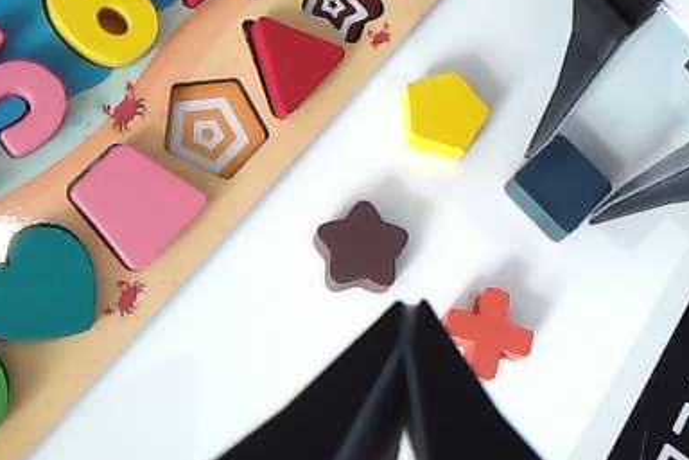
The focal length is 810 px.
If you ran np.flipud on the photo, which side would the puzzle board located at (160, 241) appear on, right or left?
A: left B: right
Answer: A: left
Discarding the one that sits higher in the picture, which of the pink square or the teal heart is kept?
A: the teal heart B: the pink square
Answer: A: the teal heart
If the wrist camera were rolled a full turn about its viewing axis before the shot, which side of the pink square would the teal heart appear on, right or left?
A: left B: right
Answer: A: left
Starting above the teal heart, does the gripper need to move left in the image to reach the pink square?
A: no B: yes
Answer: A: no
